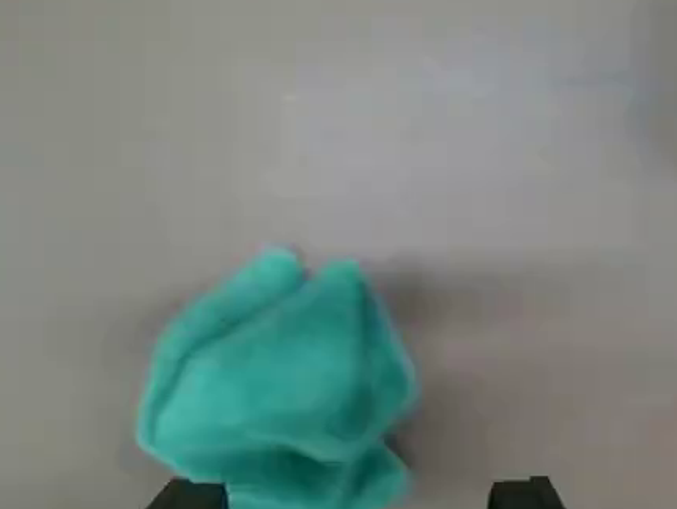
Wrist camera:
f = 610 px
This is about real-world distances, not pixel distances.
The spot at x=621, y=126 lies at a distance from the spot at x=613, y=268 of about 6.9cm.
The distance between the camera and the spot at x=613, y=268 comes out to 29.2cm.
The spot at x=262, y=10 and the spot at x=164, y=382 sit about 17.7cm from each other.
Measured from the camera, the spot at x=164, y=382 is 27.1cm away.
